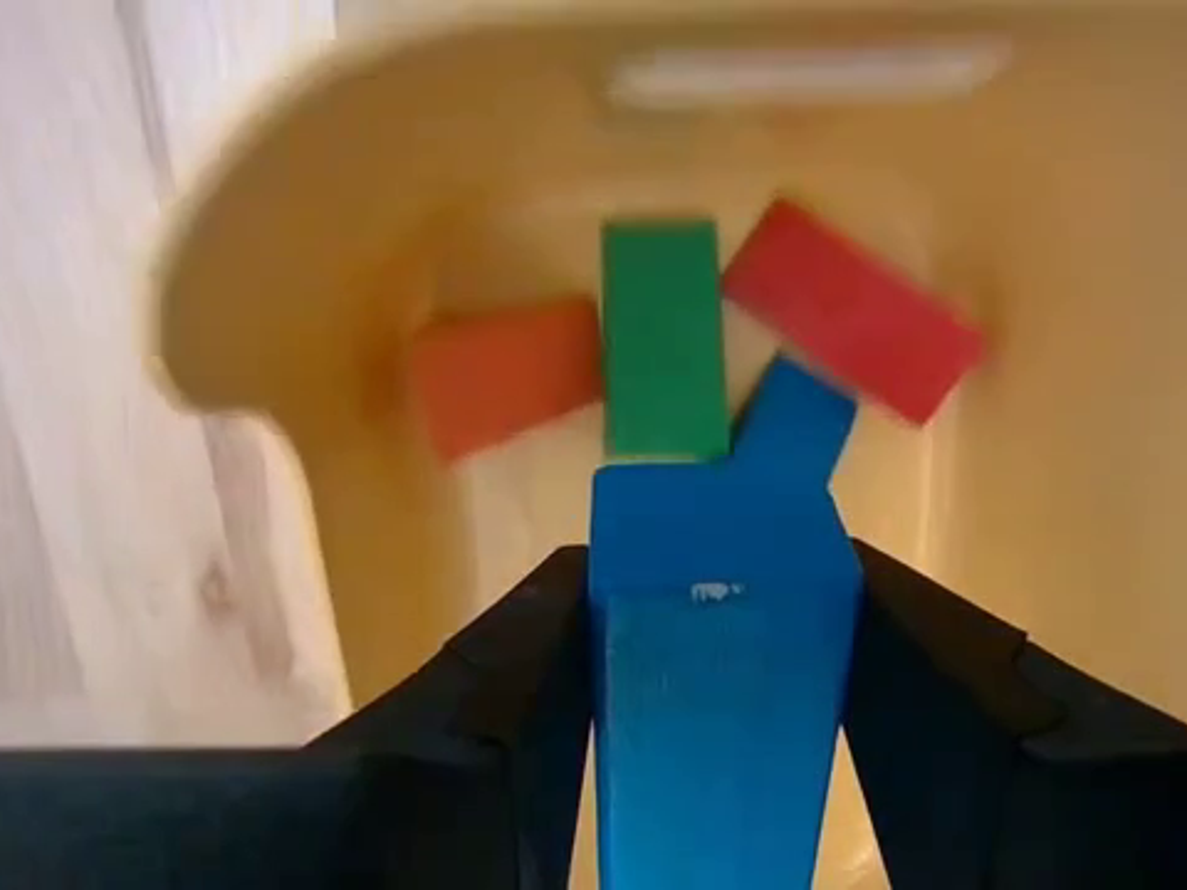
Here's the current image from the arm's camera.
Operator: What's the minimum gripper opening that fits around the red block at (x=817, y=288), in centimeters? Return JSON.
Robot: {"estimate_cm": 3.1}
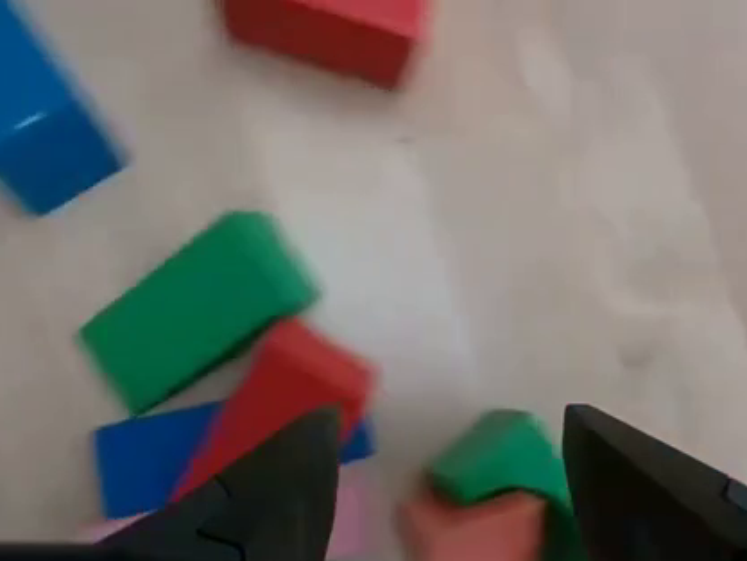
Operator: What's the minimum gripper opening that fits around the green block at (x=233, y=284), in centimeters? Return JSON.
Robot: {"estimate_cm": 3.0}
